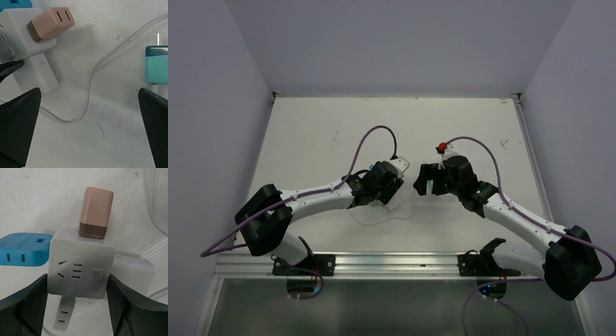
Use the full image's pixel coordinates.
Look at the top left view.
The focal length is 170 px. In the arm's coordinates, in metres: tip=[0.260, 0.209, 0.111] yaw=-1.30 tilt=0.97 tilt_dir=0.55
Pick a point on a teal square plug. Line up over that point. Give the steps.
Teal square plug: at (164, 64)
Where the gripper would land: (116, 87)
Error right in the picture ≈ 0.062 m
Error up in the picture ≈ 0.028 m
Picture right, in the arm's axes = (cos(yaw), sin(yaw)) = (cos(-1.30), sin(-1.30)) = (0.267, -0.964)
Picture up, in the arm's axes = (-sin(yaw), cos(yaw)) = (0.964, 0.267)
Move = error right × picture right + error up × picture up = 0.062 × (0.267, -0.964) + 0.028 × (0.964, 0.267) = (0.044, -0.052) m
Goal = tip + move = (0.260, 0.209) + (0.044, -0.052) = (0.304, 0.157) m
Distance to move = √(0.044² + (-0.052)²) = 0.068 m
Lined up to begin with (within 0.02 m)? 0.068 ≥ 0.02, so no
